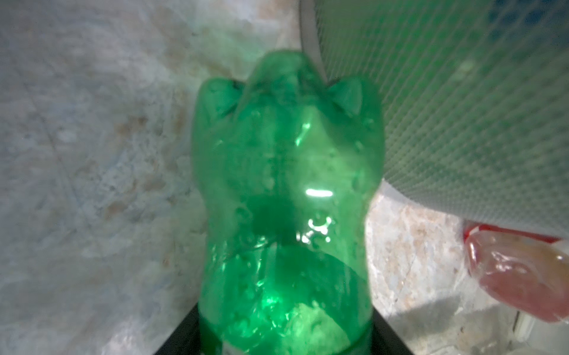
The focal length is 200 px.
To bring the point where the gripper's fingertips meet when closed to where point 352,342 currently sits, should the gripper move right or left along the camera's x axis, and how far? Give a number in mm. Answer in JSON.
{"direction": "right", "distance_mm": 22}

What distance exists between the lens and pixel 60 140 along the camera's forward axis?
79 mm

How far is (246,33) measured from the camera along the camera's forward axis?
3.98 inches

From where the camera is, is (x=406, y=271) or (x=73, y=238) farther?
(x=406, y=271)

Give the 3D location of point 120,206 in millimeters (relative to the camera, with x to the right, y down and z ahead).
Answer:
(-68, 10, 86)

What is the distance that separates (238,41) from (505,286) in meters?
0.239

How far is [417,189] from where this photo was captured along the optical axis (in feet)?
0.343

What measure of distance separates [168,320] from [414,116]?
0.434 ft

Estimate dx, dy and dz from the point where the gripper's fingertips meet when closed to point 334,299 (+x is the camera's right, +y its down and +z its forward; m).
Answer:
(0.017, -0.019, -0.036)

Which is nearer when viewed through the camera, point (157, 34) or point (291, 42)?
point (157, 34)

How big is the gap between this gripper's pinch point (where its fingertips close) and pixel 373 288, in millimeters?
75

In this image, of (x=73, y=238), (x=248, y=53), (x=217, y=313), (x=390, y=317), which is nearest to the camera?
(x=217, y=313)

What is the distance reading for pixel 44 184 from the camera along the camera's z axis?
0.254 feet

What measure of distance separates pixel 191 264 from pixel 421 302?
164 mm

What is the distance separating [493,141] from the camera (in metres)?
0.061

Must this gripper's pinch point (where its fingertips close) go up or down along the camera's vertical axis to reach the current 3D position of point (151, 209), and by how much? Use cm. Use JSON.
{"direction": "up", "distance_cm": 4.0}

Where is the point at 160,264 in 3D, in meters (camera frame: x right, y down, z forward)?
(-0.054, 0.035, 0.091)

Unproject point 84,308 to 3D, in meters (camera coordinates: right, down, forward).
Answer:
(-0.081, 0.049, 0.082)

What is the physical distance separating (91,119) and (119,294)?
0.070 m

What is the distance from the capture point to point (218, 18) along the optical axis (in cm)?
9.7

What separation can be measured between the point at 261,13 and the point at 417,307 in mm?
207

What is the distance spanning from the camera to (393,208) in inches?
5.40

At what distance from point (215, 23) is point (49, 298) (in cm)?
13.0

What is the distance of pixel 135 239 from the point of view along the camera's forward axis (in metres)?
0.088

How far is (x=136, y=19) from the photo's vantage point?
3.38 inches

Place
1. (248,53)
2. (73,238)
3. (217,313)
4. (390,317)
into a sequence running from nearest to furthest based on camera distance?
1. (217,313)
2. (73,238)
3. (248,53)
4. (390,317)

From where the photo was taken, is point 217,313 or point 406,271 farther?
point 406,271
